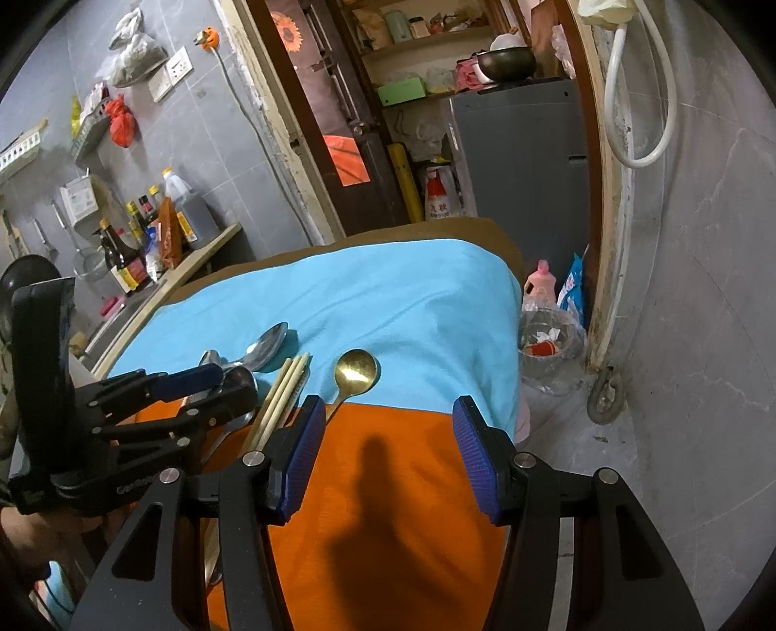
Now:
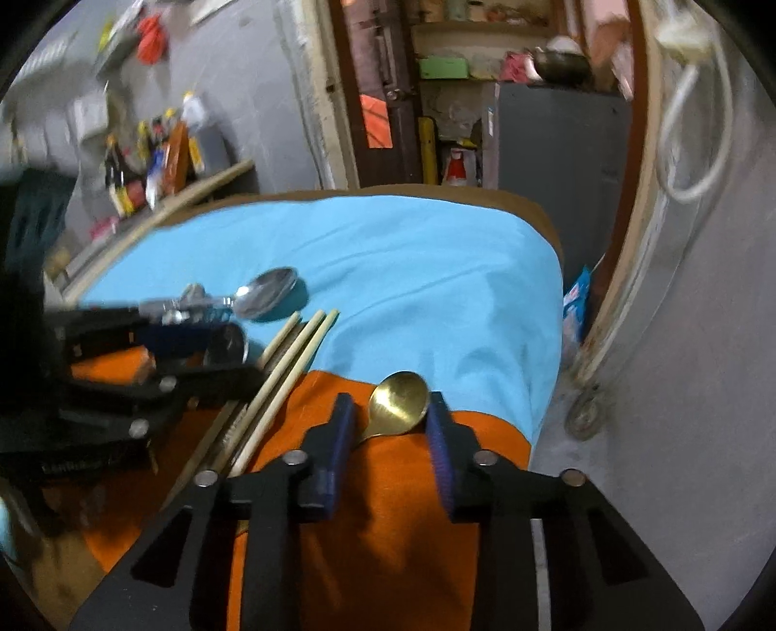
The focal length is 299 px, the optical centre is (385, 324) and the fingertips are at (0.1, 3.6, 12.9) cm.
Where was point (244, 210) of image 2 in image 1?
[237, 280]
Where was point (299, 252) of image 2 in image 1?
[287, 310]
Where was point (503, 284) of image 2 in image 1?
[445, 307]
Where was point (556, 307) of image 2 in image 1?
[507, 313]
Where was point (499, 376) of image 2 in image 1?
[454, 384]
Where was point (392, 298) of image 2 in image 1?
[362, 336]
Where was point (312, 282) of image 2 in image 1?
[301, 334]
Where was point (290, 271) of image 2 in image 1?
[281, 325]
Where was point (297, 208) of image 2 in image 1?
[279, 272]
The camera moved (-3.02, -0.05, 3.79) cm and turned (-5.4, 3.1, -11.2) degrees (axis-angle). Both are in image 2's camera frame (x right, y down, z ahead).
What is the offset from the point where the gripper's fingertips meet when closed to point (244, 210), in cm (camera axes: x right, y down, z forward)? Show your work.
In image 1: (237, 280)
Lens distortion: too large to triangulate
Depth by eye ~ 25.0 cm
Right of the camera ~ -13.6 cm
Down from the camera ~ -11.0 cm
From the fingertips = (right, down, depth) - fingertips = (-13.6, -11.0, 25.0) - (0.1, 3.6, 12.9) = (-13.7, -14.6, 12.1) cm
Between the fingers? no
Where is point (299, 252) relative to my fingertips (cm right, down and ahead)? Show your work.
In image 1: (287, 310)
Lens distortion: small
Without the rotation = (287, 310) rotated by (5.4, -3.1, 11.2) degrees = (275, 260)
Parallax in x = 275 - 299 = -24 px
Pixels from centre = 275 - 385 = -110 px
Depth = (focal length * move right - pixels from centre * move ahead) / parallax = (299 * (-3.02) - (-110) * 3.79) / (-24) = (-902.98 - (-416.9)) / (-24) = -486.08 / (-24) = 20.3 cm
Right of the camera ~ -6.1 cm
Down from the camera ~ -5.1 cm
From the fingertips = (right, down, depth) - fingertips = (-6.1, -5.1, 20.3) - (0.1, 3.6, 12.9) = (-6.2, -8.7, 7.4) cm
Between the fingers? no
